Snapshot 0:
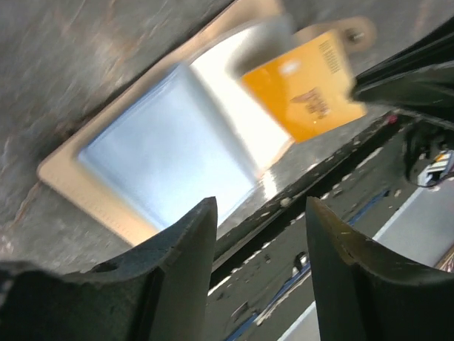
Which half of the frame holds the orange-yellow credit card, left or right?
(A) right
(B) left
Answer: (A)
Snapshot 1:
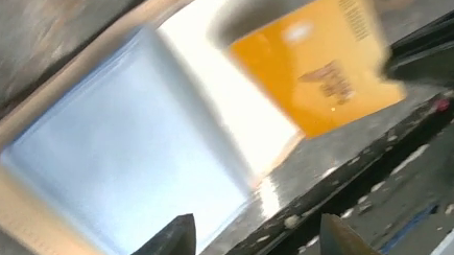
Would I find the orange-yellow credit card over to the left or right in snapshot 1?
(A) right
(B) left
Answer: (A)
